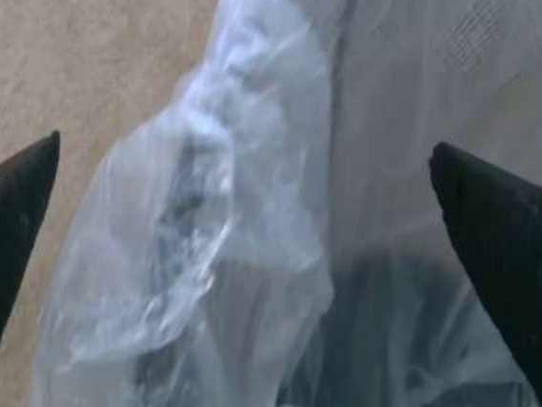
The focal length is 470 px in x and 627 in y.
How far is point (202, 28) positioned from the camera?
40.3cm

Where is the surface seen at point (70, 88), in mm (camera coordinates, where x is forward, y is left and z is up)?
(388, 172, 74)

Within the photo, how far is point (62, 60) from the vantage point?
1.299 feet

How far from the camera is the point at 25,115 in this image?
1.251 ft

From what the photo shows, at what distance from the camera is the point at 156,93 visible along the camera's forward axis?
38.6 cm

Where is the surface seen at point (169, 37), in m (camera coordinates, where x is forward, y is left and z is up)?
(0.401, 0.087, 0.109)

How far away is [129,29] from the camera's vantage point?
0.404m

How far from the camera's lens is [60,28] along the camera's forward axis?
0.405 meters

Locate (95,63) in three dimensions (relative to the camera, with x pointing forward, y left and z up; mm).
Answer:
(394, 153, 92)

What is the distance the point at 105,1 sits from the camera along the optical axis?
16.25 inches

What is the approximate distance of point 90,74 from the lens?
39.2 centimetres

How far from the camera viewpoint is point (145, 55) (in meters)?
0.396
